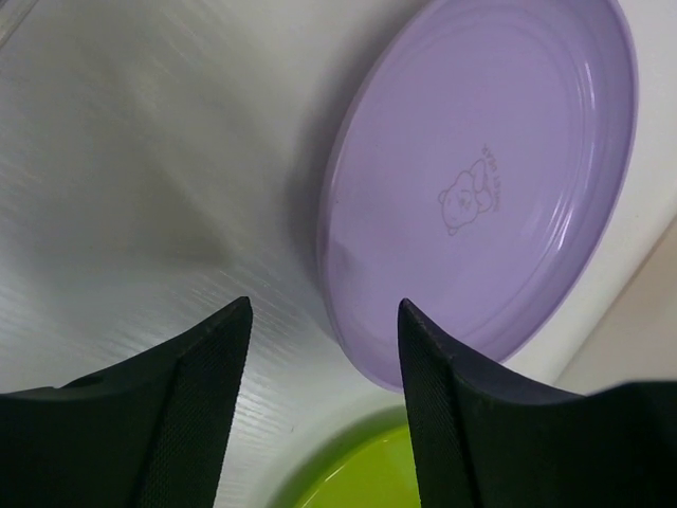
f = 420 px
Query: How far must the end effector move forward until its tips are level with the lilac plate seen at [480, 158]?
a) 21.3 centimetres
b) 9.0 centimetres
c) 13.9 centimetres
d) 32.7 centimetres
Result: b) 9.0 centimetres
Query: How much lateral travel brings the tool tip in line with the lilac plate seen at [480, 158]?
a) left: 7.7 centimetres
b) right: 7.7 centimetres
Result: b) right: 7.7 centimetres
